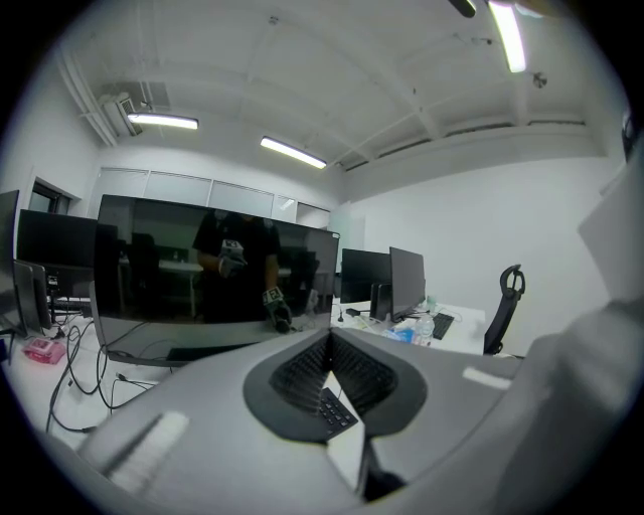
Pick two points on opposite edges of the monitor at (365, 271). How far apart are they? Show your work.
Physical size ≈ 35.1 cm
Opposite edges: (364, 301), (366, 251)
Apparent size = √((366 − 364)² + (301 − 251)²) = 50 px
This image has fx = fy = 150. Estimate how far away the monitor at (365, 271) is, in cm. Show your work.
Depth = focal length × physical size / apparent size = 150 × 35.1 / 50 = 105.3 cm
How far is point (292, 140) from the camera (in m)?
2.694
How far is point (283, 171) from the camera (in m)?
2.783
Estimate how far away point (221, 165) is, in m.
2.106
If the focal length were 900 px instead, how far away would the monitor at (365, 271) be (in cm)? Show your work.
Depth = focal length × physical size / apparent size = 900 × 35.1 / 50 = 631.8 cm
